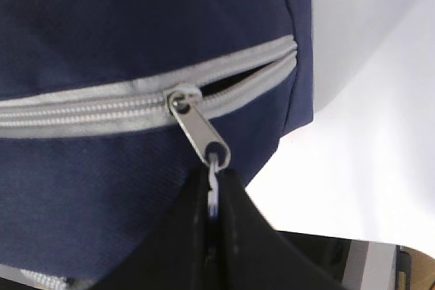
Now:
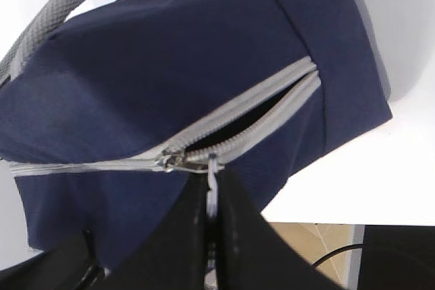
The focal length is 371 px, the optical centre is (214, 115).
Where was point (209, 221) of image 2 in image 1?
on the gripper
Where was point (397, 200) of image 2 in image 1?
[288, 206]
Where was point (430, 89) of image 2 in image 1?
[345, 109]
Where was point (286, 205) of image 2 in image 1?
hidden
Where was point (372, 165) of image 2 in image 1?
[276, 170]
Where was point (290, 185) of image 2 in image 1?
hidden
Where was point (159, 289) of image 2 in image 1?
on the gripper
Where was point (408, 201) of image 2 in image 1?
[297, 208]
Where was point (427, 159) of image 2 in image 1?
[325, 171]
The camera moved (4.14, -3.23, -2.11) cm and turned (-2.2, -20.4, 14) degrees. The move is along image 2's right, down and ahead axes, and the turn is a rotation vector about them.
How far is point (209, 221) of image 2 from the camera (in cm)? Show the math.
In image 1: it moves with the camera, so can't triangulate
Depth by eye ≈ 10.2 cm
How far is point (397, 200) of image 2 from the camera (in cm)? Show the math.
In image 1: (288, 206)
Lens distortion: small
Without the rotation = (288, 206) rotated by (2.2, 20.4, -14) degrees = (463, 163)
Parallax in x = 463 − 397 = 66 px
Pixels from centre = 463 − 214 = 249 px
Depth = (focal length × move right − pixels from centre × move ahead) / parallax = (371 × 4.14 − 249 × (-2.11)) / 66 = (1535.94 − (-525.39)) / 66 = 2061.33 / 66 = 31.2 cm
